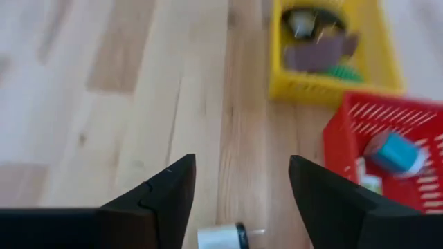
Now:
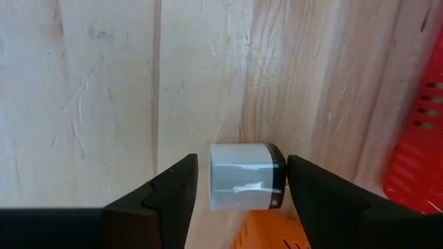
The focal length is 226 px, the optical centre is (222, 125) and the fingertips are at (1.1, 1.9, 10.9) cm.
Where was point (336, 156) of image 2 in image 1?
[289, 238]
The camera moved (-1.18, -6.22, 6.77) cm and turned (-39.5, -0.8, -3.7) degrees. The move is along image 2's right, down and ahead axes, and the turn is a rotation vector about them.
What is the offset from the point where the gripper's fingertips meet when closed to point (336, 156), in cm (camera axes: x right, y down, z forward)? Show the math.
In image 1: (289, 238)
Lens distortion: small
With the camera's turn undone = (289, 238) rotated by (39.5, 0.8, 3.7) degrees = (285, 77)
Parallax in y = 77 - 156 = -79 px
Pixels from centre = 77 - 125 = -48 px
Depth = (focal length · move down - pixels from centre · move ahead) / parallax = (226 · (-6.22) - (-48) · 6.77) / (-79) = (-1405.72 - (-324.96)) / (-79) = -1080.76 / (-79) = 13.7 cm
Right of the camera = (x - centre x) · depth / focal length = (336 - 222) · 13.7 / 226 = 6.9 cm
Down from the camera = (y - centre y) · depth / focal length = (156 - 125) · 13.7 / 226 = 1.9 cm
Offset = (right, down, depth) - fingertips = (6.9, 1.9, 13.7) - (1.1, 1.9, 10.9) = (5.8, 0.0, 2.8) cm
Would the fingertips close on that exact spot? no
